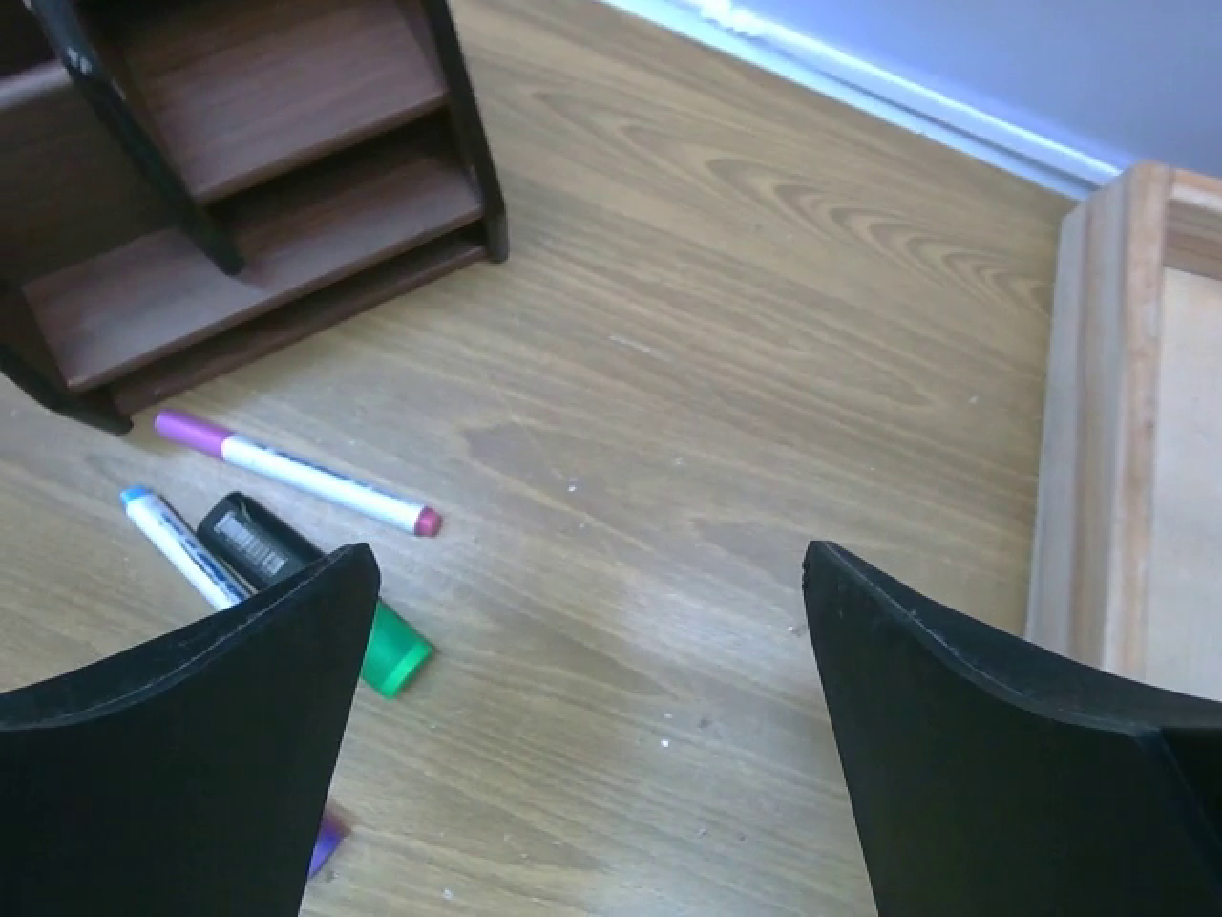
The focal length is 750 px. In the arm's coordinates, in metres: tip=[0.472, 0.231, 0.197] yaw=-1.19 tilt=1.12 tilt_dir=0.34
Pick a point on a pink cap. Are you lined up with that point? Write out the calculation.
Pink cap: pixel (184, 428)
Going straight down, the gripper lands at: (561, 612)
Offset right in the image ≈ -0.157 m
Offset up in the image ≈ 0.074 m
Image right, in the arm's axes = (cos(yaw), sin(yaw)) = (cos(-1.19), sin(-1.19)) = (0.372, -0.928)
Image up, in the arm's axes = (-sin(yaw), cos(yaw)) = (0.928, 0.372)
Move = offset right × image right + offset up × image up = -0.157 × (0.372, -0.928) + 0.074 × (0.928, 0.372) = (0.010, 0.173) m
New position = tip + move = (0.472, 0.231) + (0.010, 0.173) = (0.482, 0.404) m
Length of the move = √(0.010² + 0.173²) = 0.173 m
Lined up (within 0.02 m)? 0.173 ≥ 0.02, so no
